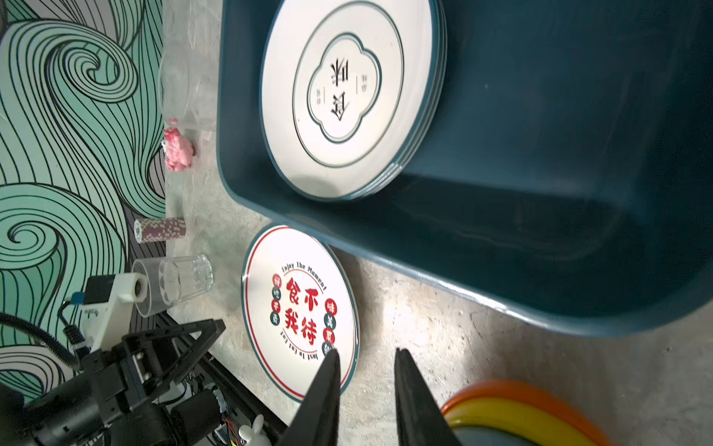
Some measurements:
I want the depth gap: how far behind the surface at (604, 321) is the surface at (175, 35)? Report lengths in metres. Around 0.360 meters, I think.
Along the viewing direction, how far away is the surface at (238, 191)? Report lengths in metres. Somewhere near 0.252 meters.
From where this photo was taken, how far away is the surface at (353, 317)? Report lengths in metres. The surface at (353, 317) sits about 0.253 meters away.
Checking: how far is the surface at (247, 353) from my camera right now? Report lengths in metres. The depth is 0.395 meters.
